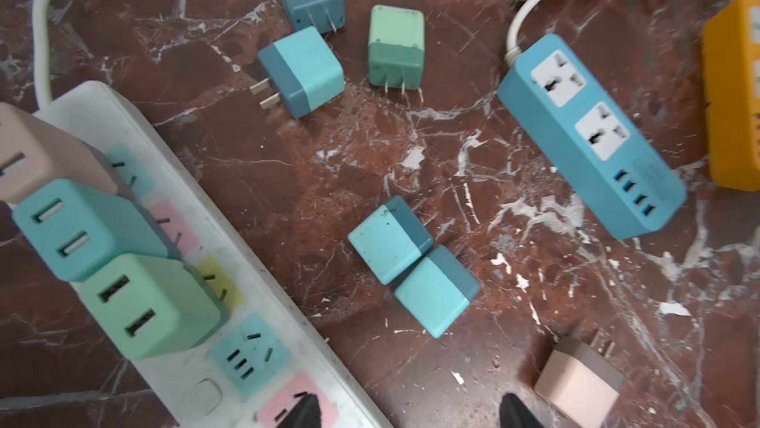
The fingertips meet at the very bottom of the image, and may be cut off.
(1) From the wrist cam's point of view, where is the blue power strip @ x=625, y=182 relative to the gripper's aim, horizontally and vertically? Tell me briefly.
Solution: Shift it 16 centimeters to the right and 3 centimeters up.
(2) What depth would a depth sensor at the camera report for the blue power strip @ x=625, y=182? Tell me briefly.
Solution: I'd say 22 centimeters.
